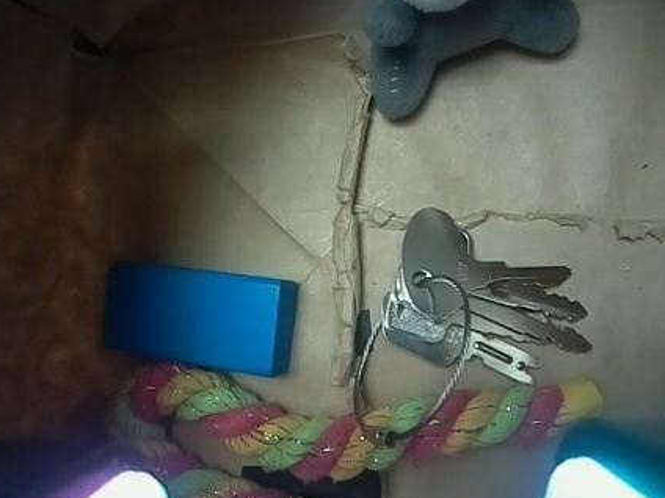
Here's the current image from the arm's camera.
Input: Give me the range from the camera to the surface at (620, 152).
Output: 5.9 inches
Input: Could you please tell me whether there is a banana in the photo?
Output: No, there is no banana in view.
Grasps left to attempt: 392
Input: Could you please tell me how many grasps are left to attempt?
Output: There are 392 grasps left to attempt.
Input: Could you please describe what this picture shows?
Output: A bunch of keys on a wire ring, a blue block, a colourful twisted rope and part of a grey plush toy are lying on creased brown paper or cardboard.
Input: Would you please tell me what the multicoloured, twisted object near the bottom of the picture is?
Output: A twisted rope
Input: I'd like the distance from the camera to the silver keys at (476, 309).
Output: 6.0 inches
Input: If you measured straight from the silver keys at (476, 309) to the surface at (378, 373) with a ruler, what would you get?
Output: 1.4 inches
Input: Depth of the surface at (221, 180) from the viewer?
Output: 6.8 inches
